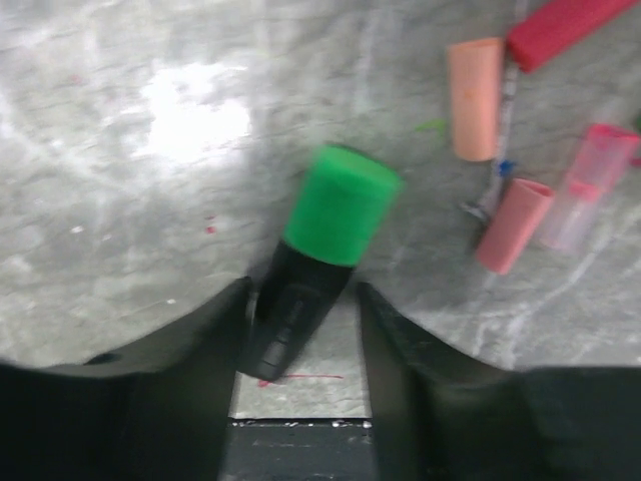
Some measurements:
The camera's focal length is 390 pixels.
Between the black marker at pixel (291, 312) and the peach cap at pixel (476, 95), which is nearer the lens? Tell me briefly. -> Closer: the peach cap
The pink cap at pixel (513, 225) vs the red cap at pixel (561, 30): is the first one farther from the camera? -> Yes
Along the viewing direction, how far away is the spot at pixel (237, 242), in cm? Answer in a sentence. -> The spot at pixel (237, 242) sits about 14.4 centimeters away.
What's the extra depth of the spot at pixel (52, 253) beyond the spot at pixel (186, 431), in cm? Tell me briefly. -> About 6.6 centimeters.
The spot at pixel (298, 33) is how far from the camera, in cm? Answer in a sentence. -> The spot at pixel (298, 33) sits about 10.6 centimeters away.
I'd like the distance from the camera to the spot at pixel (309, 399). Measure in cm. Answer in a sentence. -> I'd estimate 19.1 centimeters.
Give me the range from the camera to the spot at pixel (110, 213). Measure in cm. Tell me briefly. -> Depth: 14.1 centimeters.
I want to know how far the red cap at pixel (561, 30) is from the peach cap at pixel (476, 95). Measure in cm. Answer in a sentence. -> They're about 2.3 centimeters apart.
